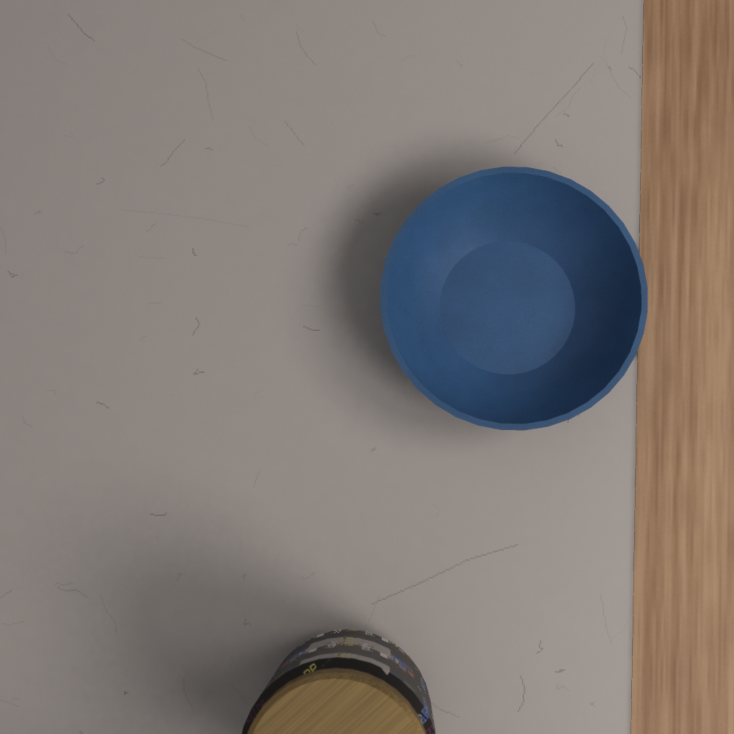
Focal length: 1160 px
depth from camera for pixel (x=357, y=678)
Approximately 440 millimetres.
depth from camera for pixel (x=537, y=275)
Approximately 570 millimetres.
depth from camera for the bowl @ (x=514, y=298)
Approximately 569 millimetres.
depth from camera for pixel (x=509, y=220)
Approximately 567 millimetres.
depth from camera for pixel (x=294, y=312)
Approximately 575 millimetres.
